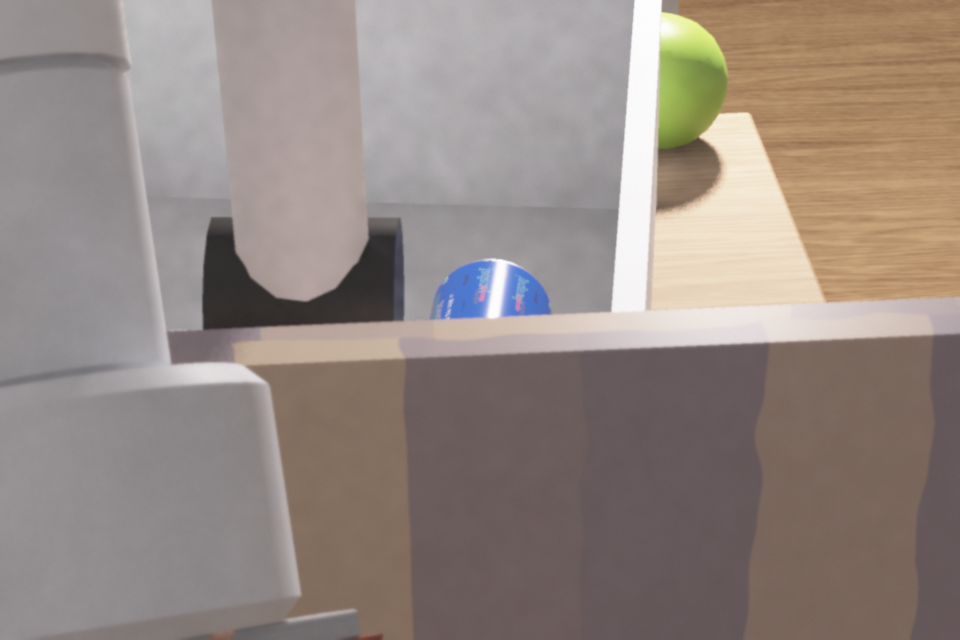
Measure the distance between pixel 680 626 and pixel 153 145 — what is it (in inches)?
25.67

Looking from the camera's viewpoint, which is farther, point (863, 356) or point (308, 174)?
point (308, 174)

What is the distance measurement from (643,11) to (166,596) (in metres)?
0.77

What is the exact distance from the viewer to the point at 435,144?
4.228 ft

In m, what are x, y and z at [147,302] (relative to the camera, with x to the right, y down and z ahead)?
(-0.067, -0.004, 0.521)

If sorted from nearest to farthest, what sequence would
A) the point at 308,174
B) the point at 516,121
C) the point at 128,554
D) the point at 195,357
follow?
the point at 128,554, the point at 195,357, the point at 308,174, the point at 516,121

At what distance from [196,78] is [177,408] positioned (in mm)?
802

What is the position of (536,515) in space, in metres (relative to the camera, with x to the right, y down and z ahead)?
(0.015, 0.052, 0.692)

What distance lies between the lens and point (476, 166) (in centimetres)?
129.3

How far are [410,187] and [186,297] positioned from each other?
0.14 meters

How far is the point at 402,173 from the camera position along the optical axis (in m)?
1.30

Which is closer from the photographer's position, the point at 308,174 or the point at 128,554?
the point at 128,554

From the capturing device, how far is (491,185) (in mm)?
1297

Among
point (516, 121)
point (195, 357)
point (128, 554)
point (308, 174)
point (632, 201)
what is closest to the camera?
point (128, 554)

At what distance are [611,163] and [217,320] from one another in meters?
0.50

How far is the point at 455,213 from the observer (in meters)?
1.29

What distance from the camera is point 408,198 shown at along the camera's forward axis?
4.279 feet

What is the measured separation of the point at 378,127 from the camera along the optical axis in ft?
4.22

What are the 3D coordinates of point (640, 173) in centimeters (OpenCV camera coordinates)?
(6.6, -6.0, 106.1)

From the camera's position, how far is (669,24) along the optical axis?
52.73 inches

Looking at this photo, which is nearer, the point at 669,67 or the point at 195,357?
the point at 195,357

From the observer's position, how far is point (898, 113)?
335.7 centimetres

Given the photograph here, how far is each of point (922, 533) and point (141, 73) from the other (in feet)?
2.21
